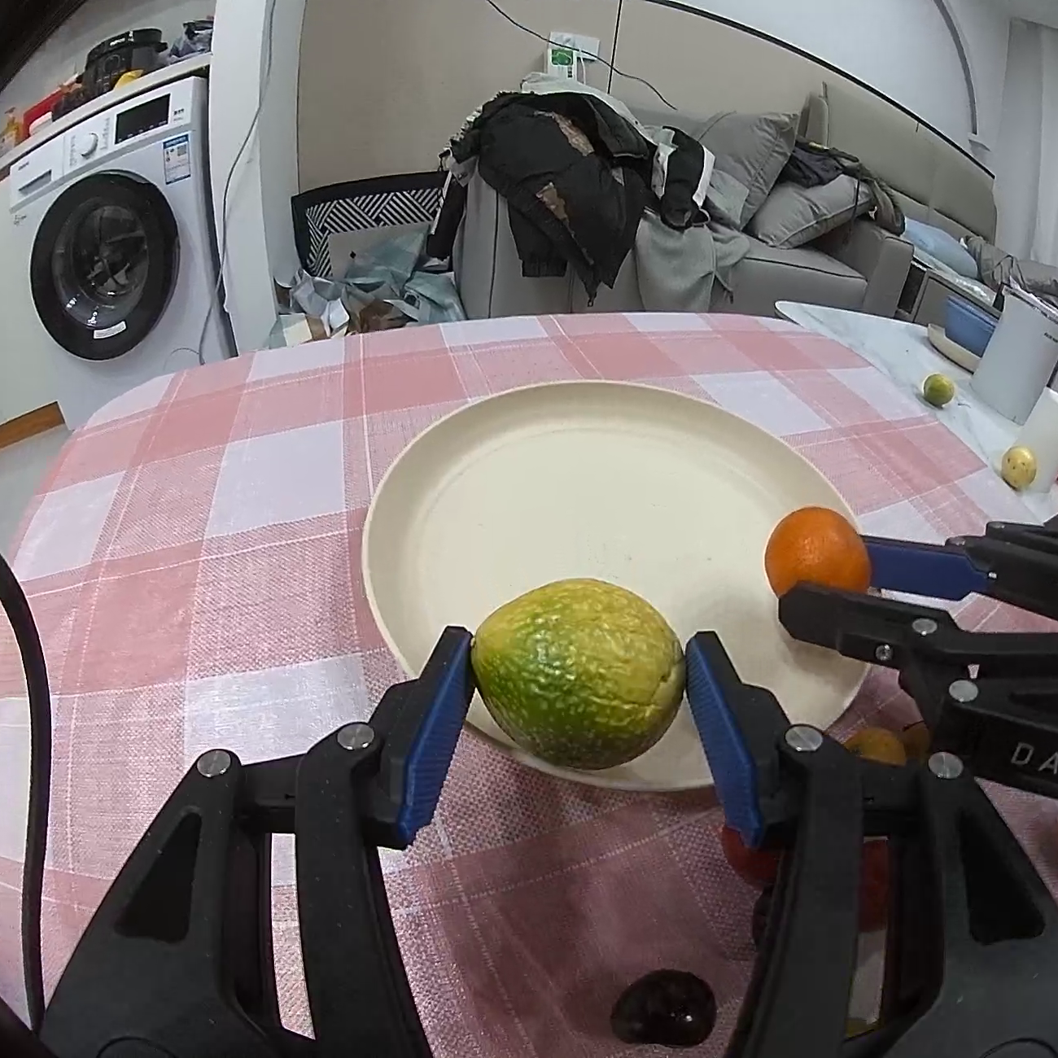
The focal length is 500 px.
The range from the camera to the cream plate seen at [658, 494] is 22.2 centimeters.
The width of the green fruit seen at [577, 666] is 4.2 centimeters.
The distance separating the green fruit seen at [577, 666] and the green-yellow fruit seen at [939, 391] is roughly 71.0 centimeters.
